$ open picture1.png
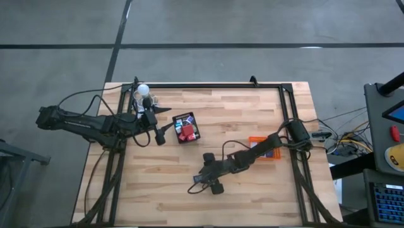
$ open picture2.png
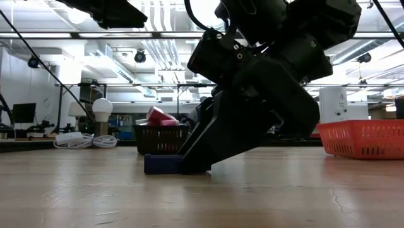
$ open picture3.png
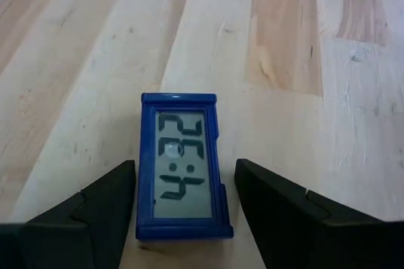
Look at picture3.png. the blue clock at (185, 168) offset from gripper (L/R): 0.004 m to the left
